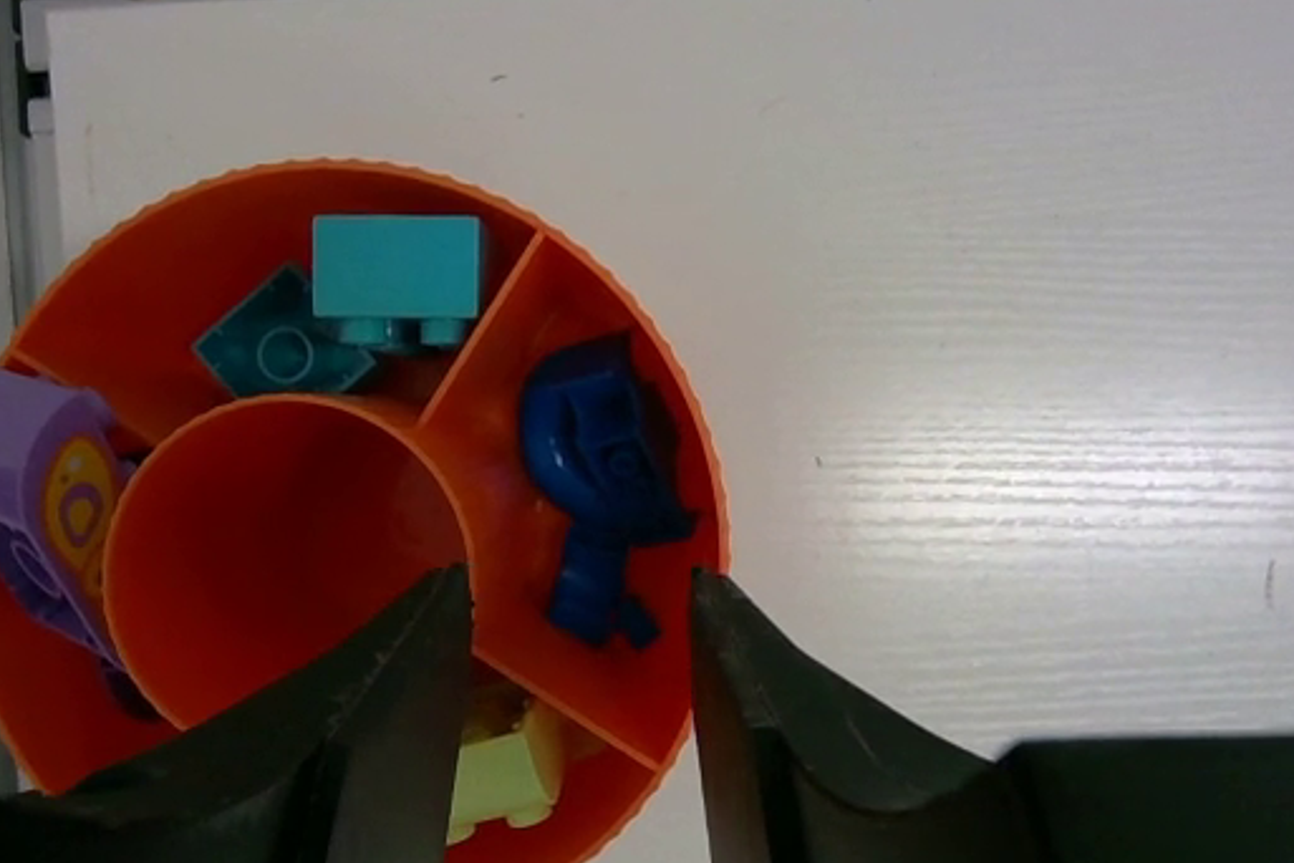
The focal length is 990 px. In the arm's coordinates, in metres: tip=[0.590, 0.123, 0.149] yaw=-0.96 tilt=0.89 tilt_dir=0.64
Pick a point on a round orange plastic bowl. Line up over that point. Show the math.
Round orange plastic bowl: at (276, 516)
Where the gripper would land: (605, 551)
Error right in the picture: about -0.073 m
Error up in the picture: about 0.009 m
Picture right, in the arm's axes = (cos(yaw), sin(yaw)) = (cos(-0.96), sin(-0.96)) = (0.574, -0.819)
Picture up, in the arm's axes = (-sin(yaw), cos(yaw)) = (0.819, 0.574)
Move = error right * picture right + error up * picture up = -0.073 * (0.574, -0.819) + 0.009 * (0.819, 0.574) = (-0.035, 0.065) m
Target = tip + move = (0.590, 0.123) + (-0.035, 0.065) = (0.555, 0.188) m
Length of the move = sqrt((-0.035)^2 + 0.065^2) = 0.074 m
Lined up before the move (within 0.02 m)? 0.074 >= 0.02, so no
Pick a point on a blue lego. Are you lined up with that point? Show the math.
Blue lego: at (399, 278)
Where the gripper would land: (605, 551)
Error right in the picture: about -0.035 m
Error up in the picture: about 0.054 m
Picture right, in the arm's axes = (cos(yaw), sin(yaw)) = (cos(-0.96), sin(-0.96)) = (0.574, -0.819)
Picture up, in the arm's axes = (-sin(yaw), cos(yaw)) = (0.819, 0.574)
Move = error right * picture right + error up * picture up = -0.035 * (0.574, -0.819) + 0.054 * (0.819, 0.574) = (0.024, 0.060) m
Target = tip + move = (0.590, 0.123) + (0.024, 0.060) = (0.614, 0.183) m
Length of the move = sqrt(0.024^2 + 0.060^2) = 0.065 m
Lined up (within 0.02 m)? 0.065 >= 0.02, so no
